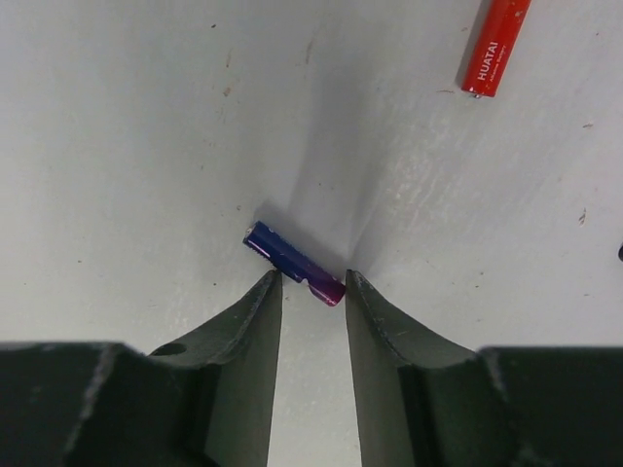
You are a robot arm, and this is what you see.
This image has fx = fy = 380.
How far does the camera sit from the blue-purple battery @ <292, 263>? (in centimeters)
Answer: Approximately 14.1 centimetres.
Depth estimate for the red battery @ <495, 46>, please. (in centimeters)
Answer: Approximately 10.7 centimetres.
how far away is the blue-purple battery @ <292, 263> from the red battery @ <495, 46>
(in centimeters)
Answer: Approximately 9.4 centimetres.
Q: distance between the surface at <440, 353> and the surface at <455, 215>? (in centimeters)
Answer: Approximately 7.7 centimetres.
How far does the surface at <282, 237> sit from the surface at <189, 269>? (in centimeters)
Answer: Approximately 4.1 centimetres.
